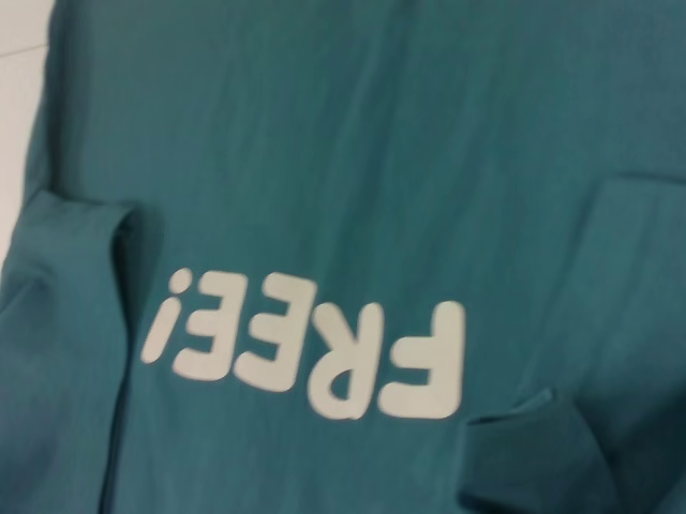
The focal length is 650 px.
(1) For this image, determine the depth of the point at (71, 256). I need it in inches.
Solution: about 15.1 in
(2) I need the actual distance from the point at (230, 358) to the point at (71, 256), not the on-screen one. I need it in inches.
Solution: about 5.4 in
(3) What's the range from the camera to the point at (230, 358)? I need it in inches.
Solution: about 12.3 in
(4) Between the point at (664, 270) and the point at (571, 63), how far is it? I need it in inches.
Solution: about 3.8 in
(5) Depth to the point at (571, 63), please. I need it in inches.
Solution: about 10.6 in
(6) please estimate depth for the point at (78, 144)
I need it in inches.
Solution: about 16.6 in
(7) The point at (563, 150) or the point at (429, 99), which one's closer?
Solution: the point at (563, 150)
(8) please estimate depth for the point at (664, 270)
I need it in inches.
Solution: about 9.0 in
